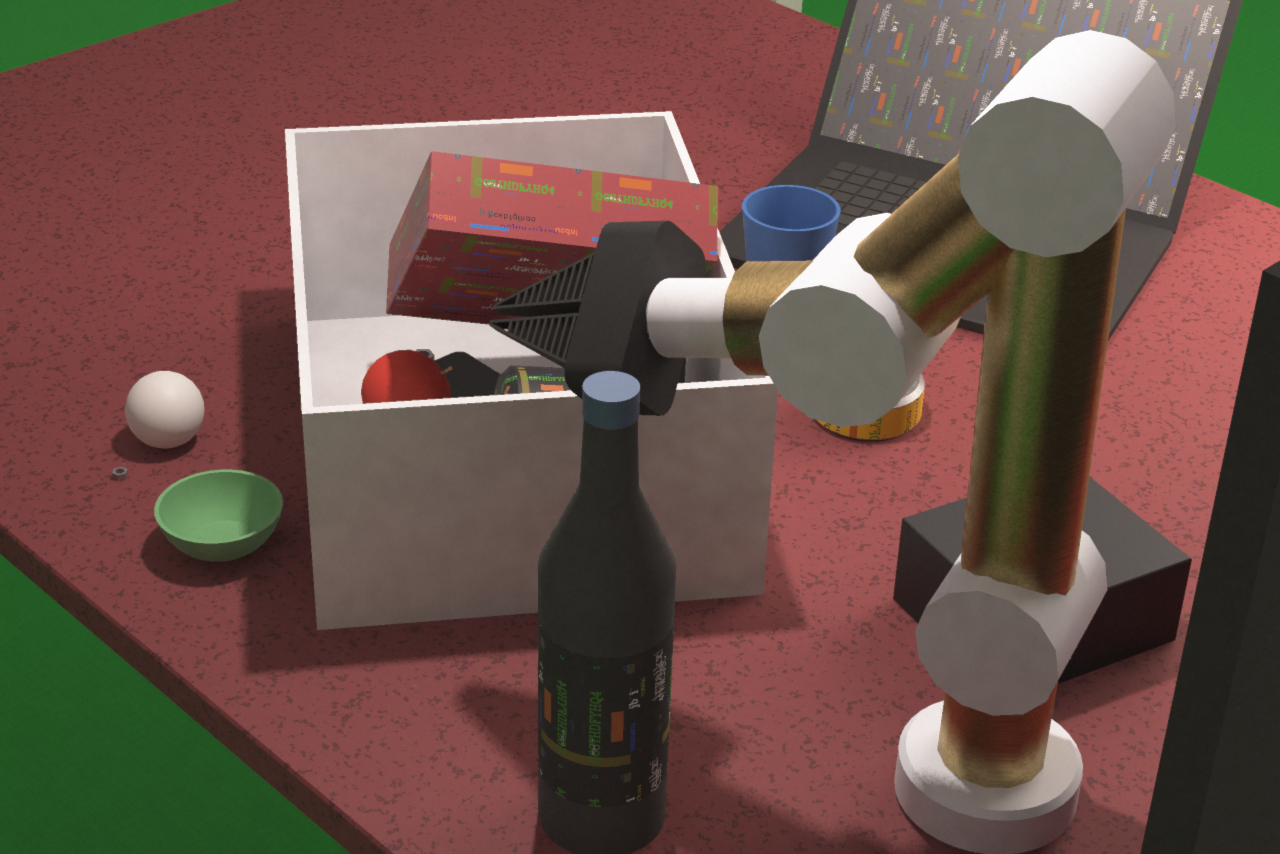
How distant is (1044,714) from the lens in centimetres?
126.3

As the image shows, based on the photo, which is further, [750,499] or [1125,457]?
[1125,457]

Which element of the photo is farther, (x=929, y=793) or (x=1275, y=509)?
(x=929, y=793)

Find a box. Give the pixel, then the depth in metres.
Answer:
(519,229), 1.474 metres

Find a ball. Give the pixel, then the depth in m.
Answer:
(164, 409), 1.577 m

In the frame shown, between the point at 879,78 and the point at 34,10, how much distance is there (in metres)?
2.85

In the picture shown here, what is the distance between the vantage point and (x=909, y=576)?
145.8 centimetres

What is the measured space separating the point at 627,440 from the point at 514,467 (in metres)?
0.26

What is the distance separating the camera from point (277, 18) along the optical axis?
2275 millimetres

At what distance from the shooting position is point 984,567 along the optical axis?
1.21 metres

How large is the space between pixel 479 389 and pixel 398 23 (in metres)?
0.73

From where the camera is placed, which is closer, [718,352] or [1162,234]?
[718,352]

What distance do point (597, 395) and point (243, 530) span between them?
1.561ft

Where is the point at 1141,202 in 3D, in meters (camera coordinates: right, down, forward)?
(0.440, -0.197, 1.922)

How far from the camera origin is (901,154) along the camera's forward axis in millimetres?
2004

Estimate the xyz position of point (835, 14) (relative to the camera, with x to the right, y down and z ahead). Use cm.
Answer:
(40.2, -84.8, 450.5)

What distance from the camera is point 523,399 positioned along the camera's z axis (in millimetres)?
1369

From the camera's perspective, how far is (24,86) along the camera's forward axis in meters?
2.12

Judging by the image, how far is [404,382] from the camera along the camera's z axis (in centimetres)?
158.2
